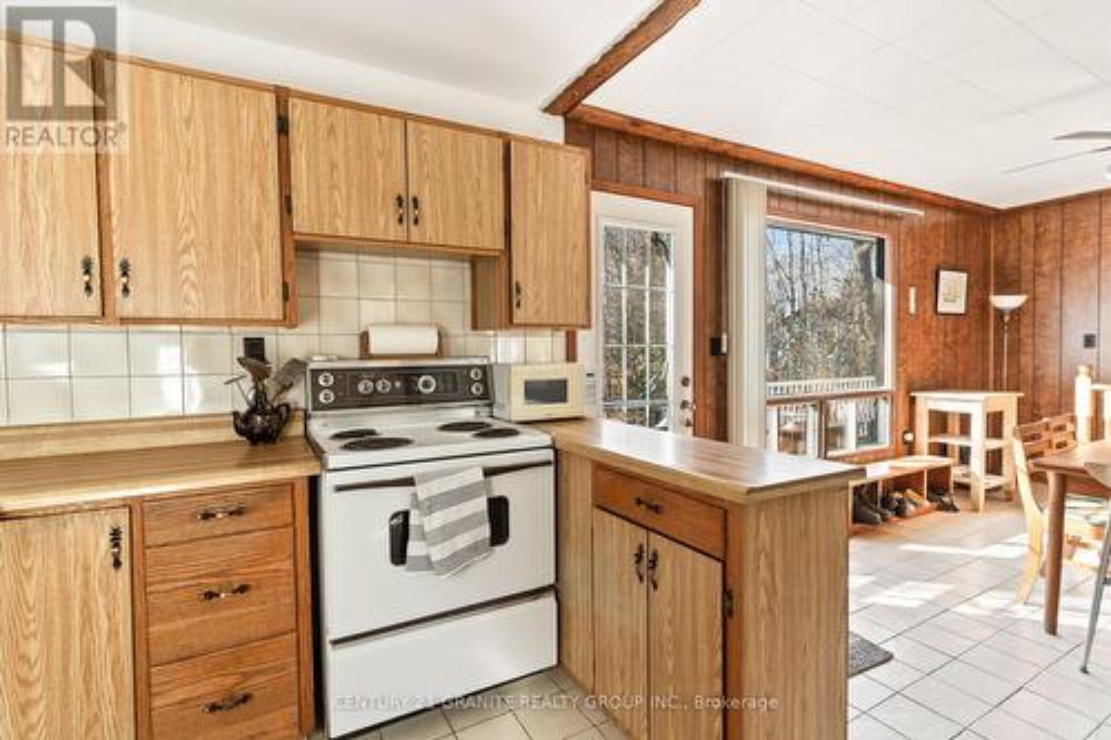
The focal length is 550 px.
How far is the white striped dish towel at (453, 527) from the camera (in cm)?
171.9
